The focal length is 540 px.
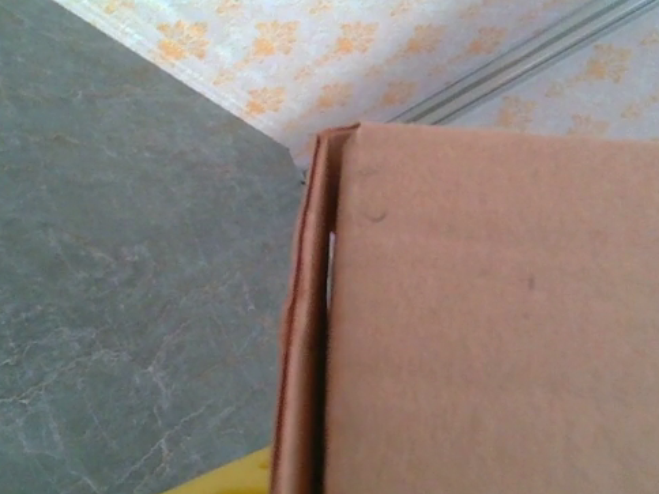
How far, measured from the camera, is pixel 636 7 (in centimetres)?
65.2

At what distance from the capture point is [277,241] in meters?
0.57

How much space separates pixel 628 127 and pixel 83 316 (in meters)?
0.64

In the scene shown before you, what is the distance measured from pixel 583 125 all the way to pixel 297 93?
360mm

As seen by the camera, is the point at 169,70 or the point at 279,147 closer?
the point at 169,70

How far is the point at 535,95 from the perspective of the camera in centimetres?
70.4

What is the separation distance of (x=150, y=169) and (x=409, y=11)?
1.084ft

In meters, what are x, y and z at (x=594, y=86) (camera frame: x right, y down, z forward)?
(0.333, -0.202, 0.674)

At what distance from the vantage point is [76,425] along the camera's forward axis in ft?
0.86

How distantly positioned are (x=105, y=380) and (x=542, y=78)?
0.65m

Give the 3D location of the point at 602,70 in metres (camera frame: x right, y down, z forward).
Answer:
(0.342, -0.222, 0.672)

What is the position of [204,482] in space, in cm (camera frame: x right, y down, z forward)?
(-1.7, 3.2, 7.3)

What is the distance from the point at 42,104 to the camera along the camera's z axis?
34.6 cm

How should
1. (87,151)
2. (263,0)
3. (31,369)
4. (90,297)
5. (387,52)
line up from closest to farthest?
(31,369) → (90,297) → (87,151) → (263,0) → (387,52)

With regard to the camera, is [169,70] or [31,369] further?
[169,70]

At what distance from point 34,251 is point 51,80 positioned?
141 millimetres

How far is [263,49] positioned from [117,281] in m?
0.31

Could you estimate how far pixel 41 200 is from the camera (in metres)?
0.31

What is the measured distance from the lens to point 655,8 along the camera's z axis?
0.66 metres

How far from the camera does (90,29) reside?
0.43 meters

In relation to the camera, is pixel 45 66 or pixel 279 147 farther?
pixel 279 147

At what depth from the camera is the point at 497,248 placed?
0.04 metres

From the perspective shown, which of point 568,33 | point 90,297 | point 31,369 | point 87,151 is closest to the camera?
point 31,369
